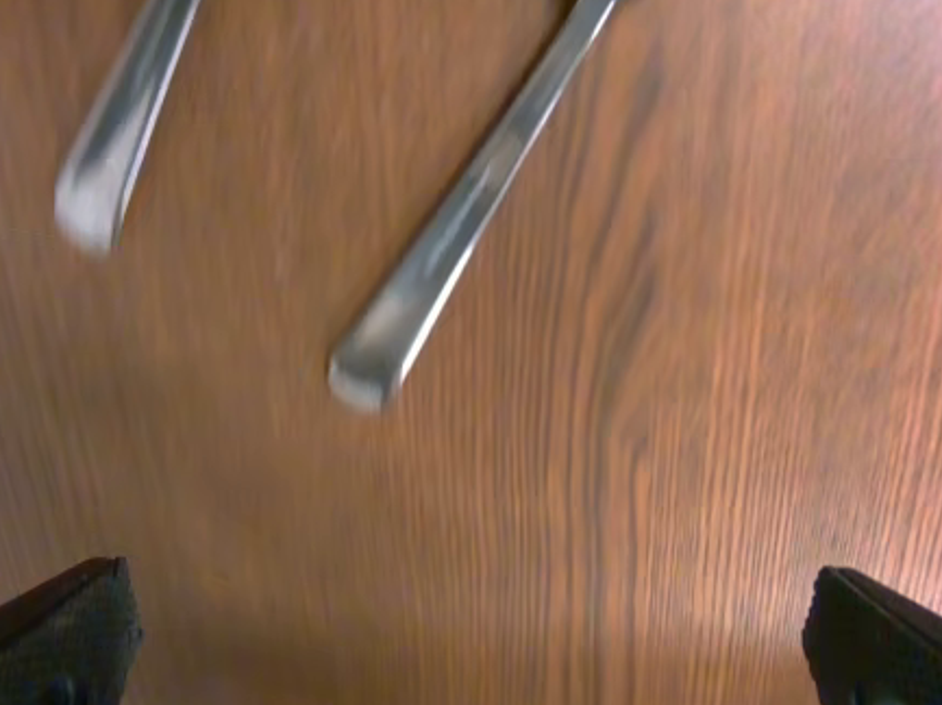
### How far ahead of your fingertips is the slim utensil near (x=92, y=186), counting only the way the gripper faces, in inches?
The axial distance from the jaws to the slim utensil near (x=92, y=186) is 4.6 inches.

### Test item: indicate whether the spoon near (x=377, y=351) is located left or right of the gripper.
Relative to the end effector, the spoon near (x=377, y=351) falls on the left.

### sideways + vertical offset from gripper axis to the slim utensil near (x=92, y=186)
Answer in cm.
The in-plane displacement from the gripper axis to the slim utensil near (x=92, y=186) amounts to 10.2 centimeters to the left and 3.0 centimeters up.

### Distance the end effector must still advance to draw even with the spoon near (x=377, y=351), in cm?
Along the tool axis, the spoon near (x=377, y=351) sits beyond the tool tip by 10.5 centimeters.

